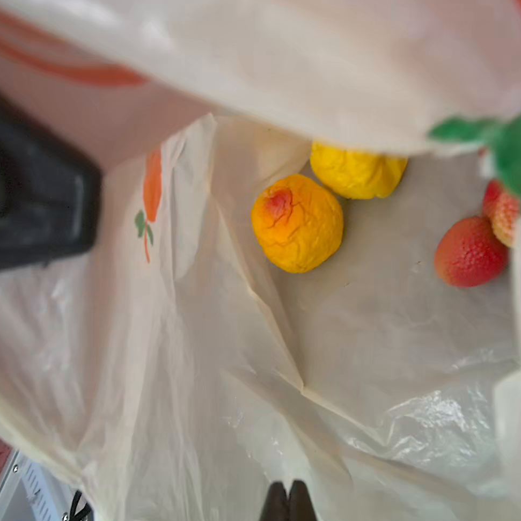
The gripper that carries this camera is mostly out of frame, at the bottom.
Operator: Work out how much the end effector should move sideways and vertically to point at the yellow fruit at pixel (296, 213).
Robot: Right 0.3 inches and up 1.3 inches.
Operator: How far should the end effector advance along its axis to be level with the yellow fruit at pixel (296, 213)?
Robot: 6.3 inches.
